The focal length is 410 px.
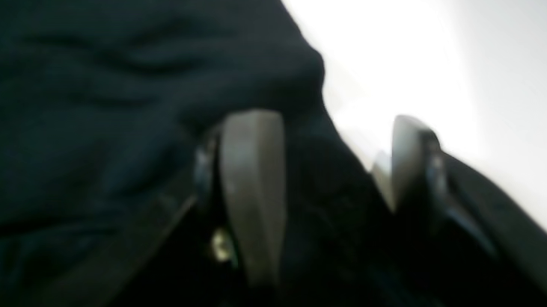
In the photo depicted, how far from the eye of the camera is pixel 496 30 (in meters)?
0.122

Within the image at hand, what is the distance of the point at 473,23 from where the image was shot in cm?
12.4

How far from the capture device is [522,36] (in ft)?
0.397

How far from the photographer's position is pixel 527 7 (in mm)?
124

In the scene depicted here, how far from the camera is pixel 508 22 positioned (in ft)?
0.404

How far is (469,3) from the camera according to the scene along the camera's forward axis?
126 mm
